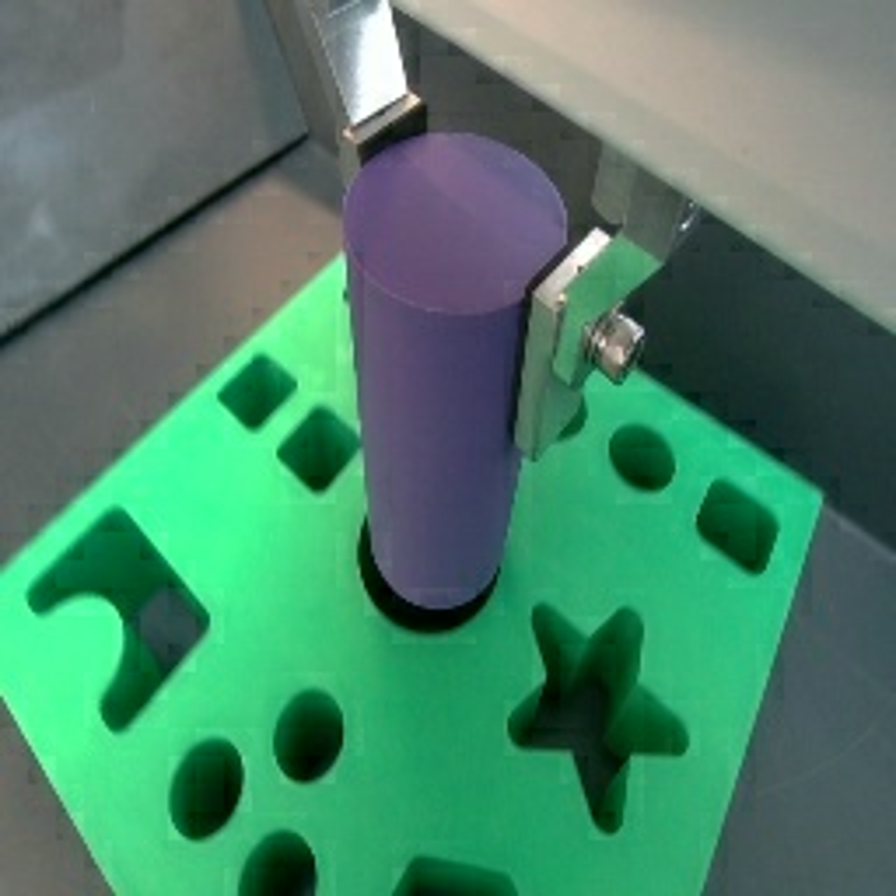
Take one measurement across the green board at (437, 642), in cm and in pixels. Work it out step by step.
Actual size ~ 24.9 cm
Edges: (54, 524), (746, 738)
Size in pixels = sqrt((746 - 54)**2 + (738 - 524)**2) = 724 px
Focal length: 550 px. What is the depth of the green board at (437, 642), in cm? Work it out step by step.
Depth = focal length * actual size / size in pixels = 550 * 24.9 / 724 = 18.9 cm
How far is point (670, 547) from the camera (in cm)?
20.1
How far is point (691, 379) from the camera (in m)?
0.292
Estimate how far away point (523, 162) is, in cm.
13.0
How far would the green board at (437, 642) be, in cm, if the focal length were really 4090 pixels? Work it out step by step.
Depth = focal length * actual size / size in pixels = 4090 * 24.9 / 724 = 140.7 cm
